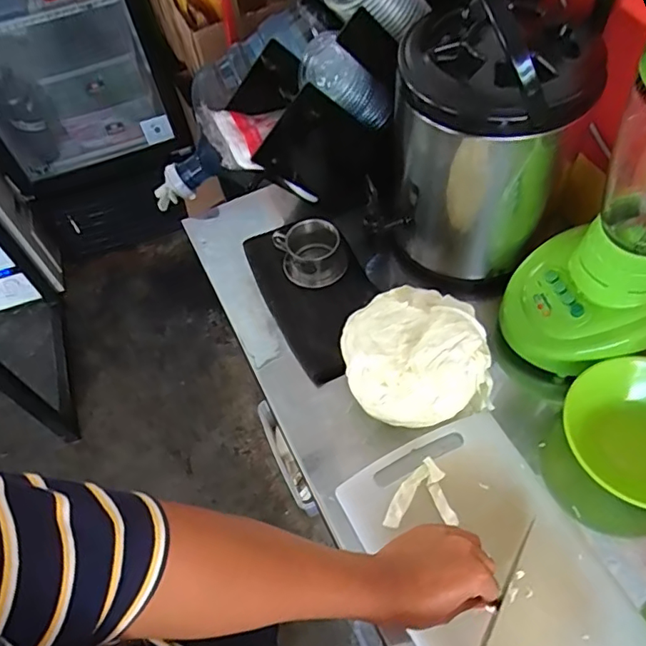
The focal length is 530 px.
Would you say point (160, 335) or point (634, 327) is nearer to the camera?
point (634, 327)

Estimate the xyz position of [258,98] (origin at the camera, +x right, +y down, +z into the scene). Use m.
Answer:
(-0.088, -0.307, 0.758)

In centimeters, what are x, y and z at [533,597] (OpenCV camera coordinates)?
(21.1, 27.5, 51.1)

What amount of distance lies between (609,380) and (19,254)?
1.606 meters

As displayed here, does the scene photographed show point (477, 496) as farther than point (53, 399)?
No

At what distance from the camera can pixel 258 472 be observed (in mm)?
1396

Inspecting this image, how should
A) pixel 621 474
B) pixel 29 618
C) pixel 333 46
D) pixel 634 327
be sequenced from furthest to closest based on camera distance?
pixel 333 46 > pixel 634 327 > pixel 621 474 > pixel 29 618

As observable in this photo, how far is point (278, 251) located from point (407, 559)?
18.92 inches

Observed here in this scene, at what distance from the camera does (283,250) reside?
0.774m

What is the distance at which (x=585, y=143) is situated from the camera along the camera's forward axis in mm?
623

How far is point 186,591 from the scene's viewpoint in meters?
0.332

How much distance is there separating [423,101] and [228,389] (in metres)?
1.132

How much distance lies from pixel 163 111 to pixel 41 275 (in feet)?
2.053

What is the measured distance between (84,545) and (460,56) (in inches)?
22.57

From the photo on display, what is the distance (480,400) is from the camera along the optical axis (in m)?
0.623

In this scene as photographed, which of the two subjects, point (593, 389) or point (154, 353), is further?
point (154, 353)

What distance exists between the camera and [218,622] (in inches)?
14.06

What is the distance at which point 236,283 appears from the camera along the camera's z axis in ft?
2.557

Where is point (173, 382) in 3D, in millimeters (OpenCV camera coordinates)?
(-451, 182, 1613)

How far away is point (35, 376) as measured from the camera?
1638mm

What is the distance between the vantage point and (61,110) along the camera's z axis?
1581 mm

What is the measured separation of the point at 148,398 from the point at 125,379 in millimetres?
102

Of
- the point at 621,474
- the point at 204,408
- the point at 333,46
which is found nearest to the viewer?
the point at 621,474
